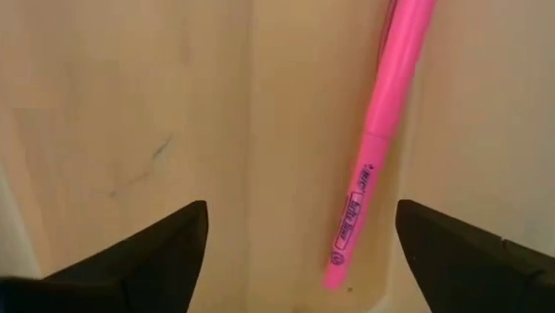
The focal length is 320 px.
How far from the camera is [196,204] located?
0.330 ft

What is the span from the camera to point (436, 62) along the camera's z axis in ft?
0.37

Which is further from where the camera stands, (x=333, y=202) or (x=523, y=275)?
(x=333, y=202)

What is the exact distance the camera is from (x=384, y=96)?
104 mm

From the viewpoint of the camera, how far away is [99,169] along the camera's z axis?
0.12 meters

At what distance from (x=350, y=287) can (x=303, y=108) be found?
8.7 centimetres

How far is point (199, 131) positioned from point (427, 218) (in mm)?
84

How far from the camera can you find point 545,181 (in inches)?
5.08

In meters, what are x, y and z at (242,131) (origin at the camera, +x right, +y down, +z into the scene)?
(-0.013, -0.010, 0.122)

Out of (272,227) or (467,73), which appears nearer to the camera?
(467,73)

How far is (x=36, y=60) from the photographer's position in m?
0.11

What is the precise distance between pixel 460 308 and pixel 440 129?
6.9 centimetres

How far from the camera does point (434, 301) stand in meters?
0.09

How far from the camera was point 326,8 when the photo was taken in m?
0.11

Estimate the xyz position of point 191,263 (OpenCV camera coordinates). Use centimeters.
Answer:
(-2.4, 3.0, 8.8)

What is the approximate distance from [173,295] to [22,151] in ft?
0.31

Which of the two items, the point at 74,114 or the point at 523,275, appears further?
the point at 74,114

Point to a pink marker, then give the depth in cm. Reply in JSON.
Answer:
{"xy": [381, 149], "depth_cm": 11.1}
